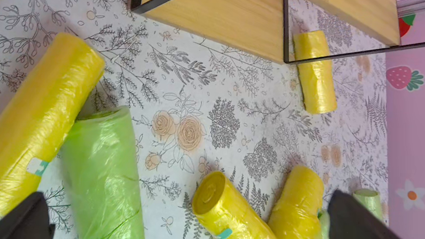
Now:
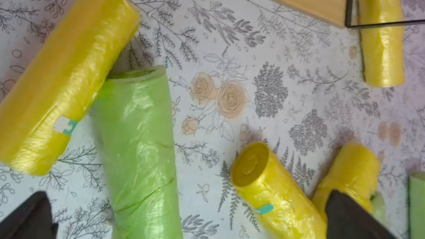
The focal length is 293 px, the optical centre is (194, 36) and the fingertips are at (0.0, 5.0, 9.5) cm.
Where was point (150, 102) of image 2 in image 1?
[117, 139]
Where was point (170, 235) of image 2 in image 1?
out of view
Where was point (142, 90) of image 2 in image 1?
[109, 128]
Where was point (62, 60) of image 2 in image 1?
[34, 105]
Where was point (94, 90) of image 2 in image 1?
[64, 131]
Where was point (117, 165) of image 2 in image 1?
[86, 202]
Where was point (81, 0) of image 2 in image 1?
[51, 50]
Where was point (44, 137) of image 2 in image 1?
[18, 178]
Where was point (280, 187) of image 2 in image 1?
[237, 210]
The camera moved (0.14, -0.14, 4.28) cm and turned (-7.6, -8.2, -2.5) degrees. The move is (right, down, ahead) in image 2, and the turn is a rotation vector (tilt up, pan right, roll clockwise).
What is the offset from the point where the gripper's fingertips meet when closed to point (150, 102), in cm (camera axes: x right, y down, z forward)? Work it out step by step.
In image 1: (117, 139)
Lens distortion: small, but non-square pixels can throw off triangulation
Estimated depth ≈ 22.7 cm
Right of the camera ≈ -3.4 cm
Down from the camera ≈ 4.8 cm
From the fingertips = (right, down, depth) − fingertips = (-3.4, 4.8, 22.7) − (0.0, 5.0, 9.5) = (-3.4, -0.2, 13.2) cm
Between the fingers? no
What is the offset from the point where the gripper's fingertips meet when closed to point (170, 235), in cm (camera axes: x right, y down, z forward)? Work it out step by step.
In image 1: out of view, so can't triangulate
Estimated depth ≈ 22.9 cm
Right of the camera ≈ -1.9 cm
Down from the camera ≈ 14.5 cm
From the fingertips = (right, down, depth) − fingertips = (-1.9, 14.5, 22.9) − (0.0, 5.0, 9.5) = (-1.9, 9.5, 13.4) cm
Between the fingers? no
